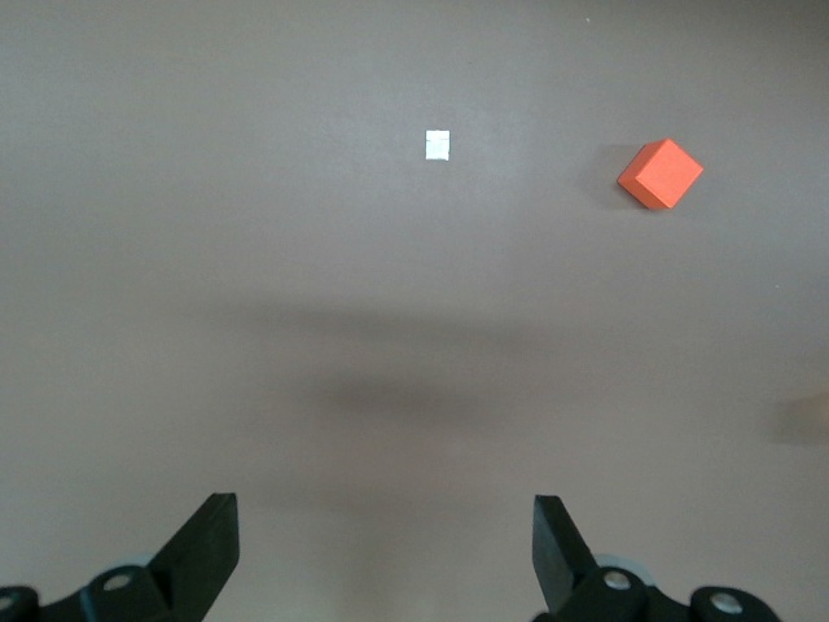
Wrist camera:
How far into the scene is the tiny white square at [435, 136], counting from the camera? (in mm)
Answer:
524
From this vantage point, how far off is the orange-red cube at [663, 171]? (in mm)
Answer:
489
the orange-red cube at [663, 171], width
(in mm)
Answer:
63
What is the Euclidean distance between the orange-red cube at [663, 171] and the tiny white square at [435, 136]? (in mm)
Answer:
230
